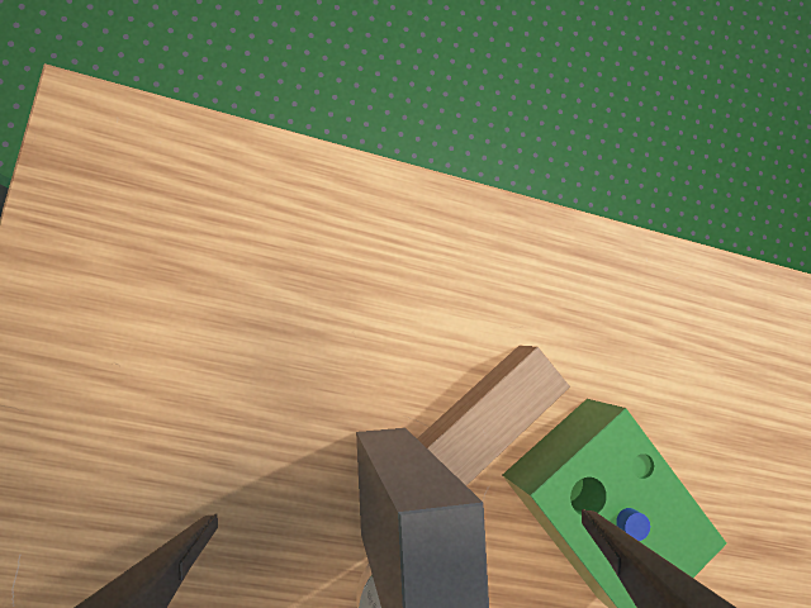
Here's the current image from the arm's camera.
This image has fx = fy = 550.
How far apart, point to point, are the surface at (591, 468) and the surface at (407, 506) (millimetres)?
155 mm
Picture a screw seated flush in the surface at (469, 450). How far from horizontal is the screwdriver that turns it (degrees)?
90 degrees
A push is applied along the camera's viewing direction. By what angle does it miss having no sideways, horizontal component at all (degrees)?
11 degrees
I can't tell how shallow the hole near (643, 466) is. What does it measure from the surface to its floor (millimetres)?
3 mm
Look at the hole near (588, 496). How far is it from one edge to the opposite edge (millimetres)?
21 mm
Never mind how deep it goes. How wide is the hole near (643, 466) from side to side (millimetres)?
14 mm
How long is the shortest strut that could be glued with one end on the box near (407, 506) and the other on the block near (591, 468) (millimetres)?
58 mm
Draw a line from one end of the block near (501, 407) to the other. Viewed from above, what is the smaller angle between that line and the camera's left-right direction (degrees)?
40 degrees
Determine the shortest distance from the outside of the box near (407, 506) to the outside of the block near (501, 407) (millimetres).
4 mm
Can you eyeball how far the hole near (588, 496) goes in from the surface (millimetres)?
26 mm
